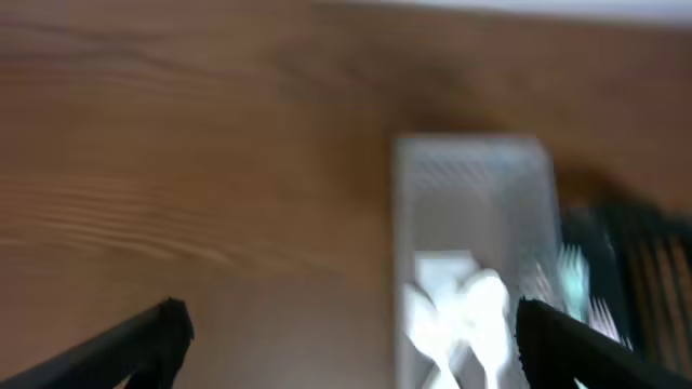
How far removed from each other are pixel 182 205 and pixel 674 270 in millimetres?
486

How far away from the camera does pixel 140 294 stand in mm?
360

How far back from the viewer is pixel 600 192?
0.394m

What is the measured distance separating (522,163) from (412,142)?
12.9 cm

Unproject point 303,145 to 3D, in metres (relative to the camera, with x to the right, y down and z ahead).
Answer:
(-0.052, -0.058, 0.407)

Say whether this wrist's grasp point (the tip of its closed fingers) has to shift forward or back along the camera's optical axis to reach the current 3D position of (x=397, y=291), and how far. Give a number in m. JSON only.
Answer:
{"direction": "forward", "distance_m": 0.267}

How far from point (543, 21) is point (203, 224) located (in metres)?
0.495

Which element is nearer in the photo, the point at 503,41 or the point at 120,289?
the point at 120,289

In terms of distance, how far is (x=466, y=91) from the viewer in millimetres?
428

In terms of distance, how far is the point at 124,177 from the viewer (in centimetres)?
39.5

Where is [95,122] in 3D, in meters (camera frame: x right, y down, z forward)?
(-0.302, -0.086, 0.415)

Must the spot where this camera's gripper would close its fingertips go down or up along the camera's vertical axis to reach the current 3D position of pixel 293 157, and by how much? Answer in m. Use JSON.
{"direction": "up", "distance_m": 0.077}

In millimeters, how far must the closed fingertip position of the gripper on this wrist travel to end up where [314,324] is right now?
277

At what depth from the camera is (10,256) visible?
37.0 centimetres

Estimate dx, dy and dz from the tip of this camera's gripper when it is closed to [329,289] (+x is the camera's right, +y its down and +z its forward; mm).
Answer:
(-19, 63, 267)

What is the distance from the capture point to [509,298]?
35.9 cm

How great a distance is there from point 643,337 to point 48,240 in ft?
2.014

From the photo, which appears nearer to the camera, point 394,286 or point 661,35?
point 394,286

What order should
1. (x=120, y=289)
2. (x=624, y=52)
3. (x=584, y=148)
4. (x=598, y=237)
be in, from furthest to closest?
(x=624, y=52), (x=584, y=148), (x=120, y=289), (x=598, y=237)

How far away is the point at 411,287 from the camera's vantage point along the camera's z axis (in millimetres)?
363

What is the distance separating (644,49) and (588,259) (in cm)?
30.6

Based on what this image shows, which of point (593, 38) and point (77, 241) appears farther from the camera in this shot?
point (593, 38)

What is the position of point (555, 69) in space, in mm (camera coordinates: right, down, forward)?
(260, -158, 439)

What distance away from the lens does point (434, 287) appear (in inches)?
14.26

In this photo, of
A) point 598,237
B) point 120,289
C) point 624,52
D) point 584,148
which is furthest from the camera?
point 624,52

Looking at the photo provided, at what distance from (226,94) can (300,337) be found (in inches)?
11.53

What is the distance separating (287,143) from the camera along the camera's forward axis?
1.338 feet
